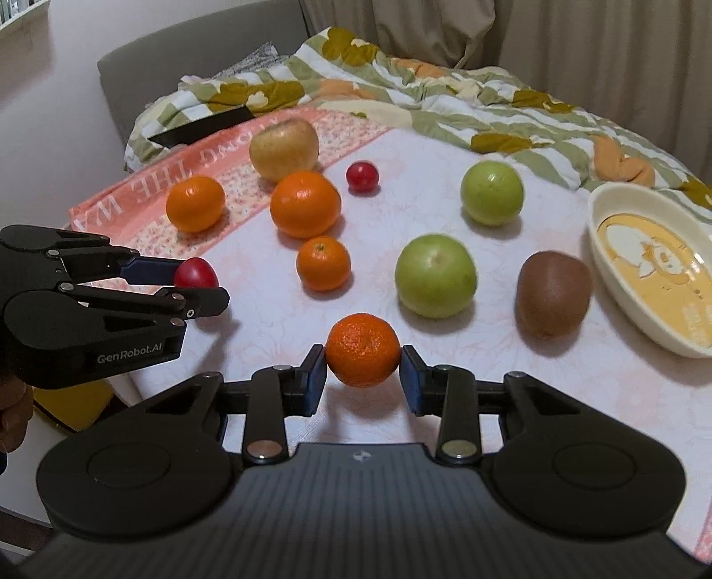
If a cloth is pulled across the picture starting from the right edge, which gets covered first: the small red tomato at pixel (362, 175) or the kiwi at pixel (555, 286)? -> the kiwi
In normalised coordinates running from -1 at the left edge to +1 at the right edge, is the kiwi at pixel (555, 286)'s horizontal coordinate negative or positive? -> positive
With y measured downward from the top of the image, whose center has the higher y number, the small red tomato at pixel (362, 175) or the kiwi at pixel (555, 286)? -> the kiwi
